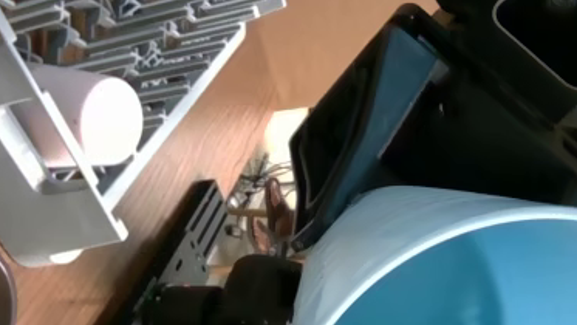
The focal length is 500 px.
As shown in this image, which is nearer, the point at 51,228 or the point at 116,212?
the point at 51,228

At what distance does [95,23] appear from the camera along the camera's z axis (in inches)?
17.79

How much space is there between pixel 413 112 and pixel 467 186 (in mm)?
34

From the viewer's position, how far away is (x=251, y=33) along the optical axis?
854mm

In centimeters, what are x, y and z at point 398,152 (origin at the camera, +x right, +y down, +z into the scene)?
(4.0, -0.4, 18.7)

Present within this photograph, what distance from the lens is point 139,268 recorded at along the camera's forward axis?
0.502 m

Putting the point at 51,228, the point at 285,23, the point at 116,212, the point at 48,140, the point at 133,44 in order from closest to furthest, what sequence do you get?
the point at 48,140, the point at 51,228, the point at 133,44, the point at 116,212, the point at 285,23

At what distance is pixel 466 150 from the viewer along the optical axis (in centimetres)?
18.0

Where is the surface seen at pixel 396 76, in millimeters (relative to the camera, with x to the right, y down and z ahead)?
(34, -27, 161)

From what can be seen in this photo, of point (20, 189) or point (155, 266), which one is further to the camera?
point (155, 266)

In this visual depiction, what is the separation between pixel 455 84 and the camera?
0.175 metres

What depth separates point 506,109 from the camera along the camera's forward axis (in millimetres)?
174

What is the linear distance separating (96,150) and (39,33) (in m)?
0.160

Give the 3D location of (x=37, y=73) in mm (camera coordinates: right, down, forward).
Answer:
(-164, -58, 328)

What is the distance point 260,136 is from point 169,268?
1.239 ft

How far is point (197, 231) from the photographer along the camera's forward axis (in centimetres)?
56.9

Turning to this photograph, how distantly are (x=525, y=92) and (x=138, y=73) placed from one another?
0.408 m

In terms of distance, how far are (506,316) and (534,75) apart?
8.4 centimetres

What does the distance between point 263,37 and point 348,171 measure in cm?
78.8

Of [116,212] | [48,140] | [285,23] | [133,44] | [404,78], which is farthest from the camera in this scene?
[285,23]

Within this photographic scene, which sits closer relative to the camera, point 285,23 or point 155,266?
point 155,266

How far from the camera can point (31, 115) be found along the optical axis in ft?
0.977

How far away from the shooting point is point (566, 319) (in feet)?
0.410
